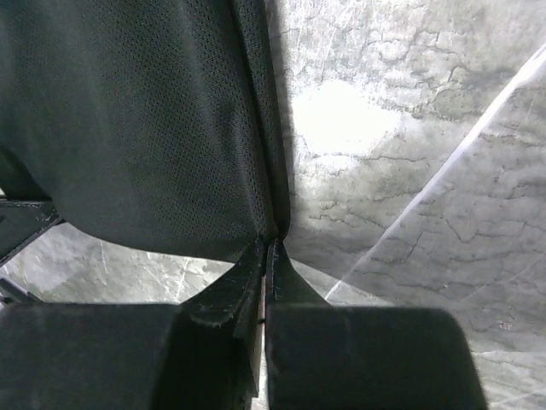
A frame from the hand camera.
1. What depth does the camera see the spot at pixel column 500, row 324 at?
112 mm
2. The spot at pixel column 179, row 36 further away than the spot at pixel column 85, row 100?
nope
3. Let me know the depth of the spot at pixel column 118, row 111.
148 mm
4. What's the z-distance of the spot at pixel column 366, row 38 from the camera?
93 mm
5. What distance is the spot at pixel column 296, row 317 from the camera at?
33 mm
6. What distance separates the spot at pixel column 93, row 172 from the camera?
183 mm
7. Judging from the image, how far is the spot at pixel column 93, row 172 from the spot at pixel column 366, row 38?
158 mm
